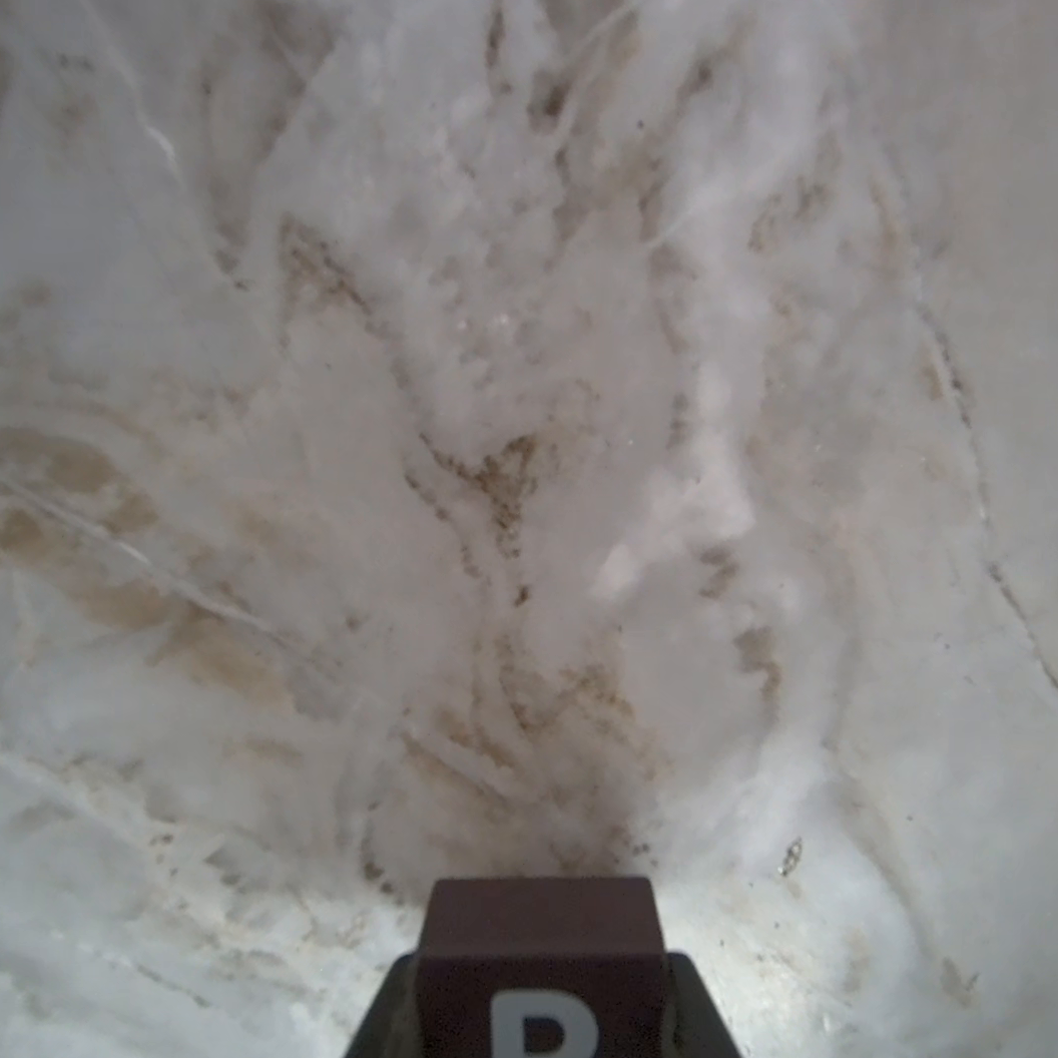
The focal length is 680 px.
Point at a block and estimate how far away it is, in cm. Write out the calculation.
Location: (540, 953)
Edge pixels: (419, 1014), (663, 1014)
Apparent size = 663 - 419 = 244 px
Physical size ~ 2.9 cm
Distance = focal length * physical size / apparent size = 680 * 2.9 / 244 = 8.1 cm
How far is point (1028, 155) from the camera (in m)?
0.089
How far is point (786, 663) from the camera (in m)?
0.100
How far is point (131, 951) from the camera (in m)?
0.108
